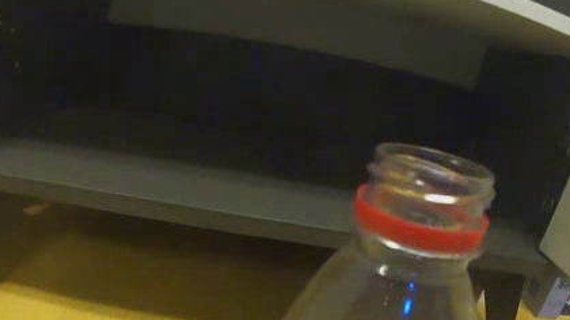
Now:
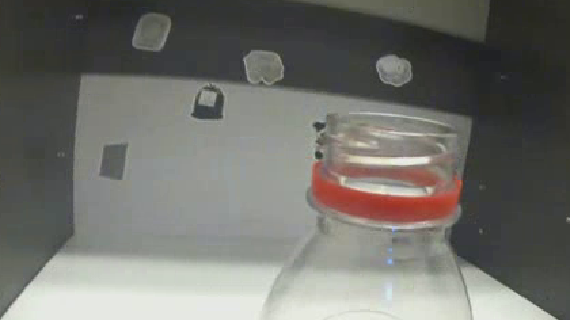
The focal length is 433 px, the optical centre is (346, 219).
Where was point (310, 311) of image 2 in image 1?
moved
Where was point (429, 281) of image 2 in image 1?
moved
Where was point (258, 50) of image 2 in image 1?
out of view
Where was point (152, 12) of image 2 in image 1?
out of view
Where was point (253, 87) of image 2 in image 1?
out of view
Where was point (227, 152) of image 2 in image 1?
out of view
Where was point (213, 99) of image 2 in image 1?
out of view
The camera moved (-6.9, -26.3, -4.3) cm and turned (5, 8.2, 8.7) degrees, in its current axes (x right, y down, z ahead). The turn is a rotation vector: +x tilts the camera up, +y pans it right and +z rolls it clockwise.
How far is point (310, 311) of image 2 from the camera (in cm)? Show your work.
Match in image 1: it moved, so can't triangulate
Depth ≈ 9.4 cm
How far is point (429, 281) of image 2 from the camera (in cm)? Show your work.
Match in image 1: it moved, so can't triangulate
Depth ≈ 9.5 cm
